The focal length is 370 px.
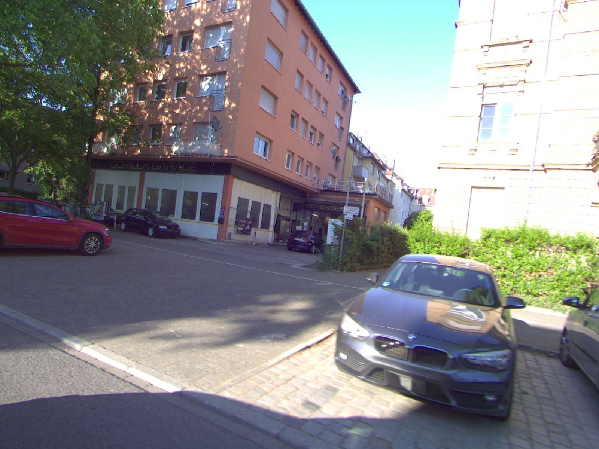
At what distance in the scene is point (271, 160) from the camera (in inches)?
970

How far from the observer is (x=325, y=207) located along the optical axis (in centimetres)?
2994

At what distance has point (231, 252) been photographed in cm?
1797

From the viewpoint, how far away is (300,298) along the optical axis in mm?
8282

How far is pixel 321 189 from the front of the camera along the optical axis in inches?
1218

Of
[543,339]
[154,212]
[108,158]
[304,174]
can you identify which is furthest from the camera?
[304,174]

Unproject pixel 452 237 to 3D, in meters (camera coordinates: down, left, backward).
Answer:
(0.42, -4.97, -12.38)

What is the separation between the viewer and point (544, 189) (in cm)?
1413

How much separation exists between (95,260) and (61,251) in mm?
1646

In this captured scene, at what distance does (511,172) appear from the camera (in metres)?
14.7

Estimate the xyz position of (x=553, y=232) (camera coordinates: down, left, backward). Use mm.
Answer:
(300, -8990, -13654)

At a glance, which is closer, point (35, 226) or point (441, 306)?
point (441, 306)

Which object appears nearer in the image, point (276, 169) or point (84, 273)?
point (84, 273)

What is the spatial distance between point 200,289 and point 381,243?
39.9 feet

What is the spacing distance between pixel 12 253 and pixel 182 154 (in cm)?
1344

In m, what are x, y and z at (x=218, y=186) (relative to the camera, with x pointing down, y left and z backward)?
(-2.12, 4.69, -21.24)

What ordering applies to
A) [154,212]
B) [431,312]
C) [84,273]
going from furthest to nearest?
[154,212] → [84,273] → [431,312]

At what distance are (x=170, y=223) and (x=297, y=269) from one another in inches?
384

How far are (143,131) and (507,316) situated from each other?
81.2 feet

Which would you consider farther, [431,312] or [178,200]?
[178,200]

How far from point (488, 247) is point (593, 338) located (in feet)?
24.7

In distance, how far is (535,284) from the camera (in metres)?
11.0

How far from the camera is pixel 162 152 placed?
23299 millimetres
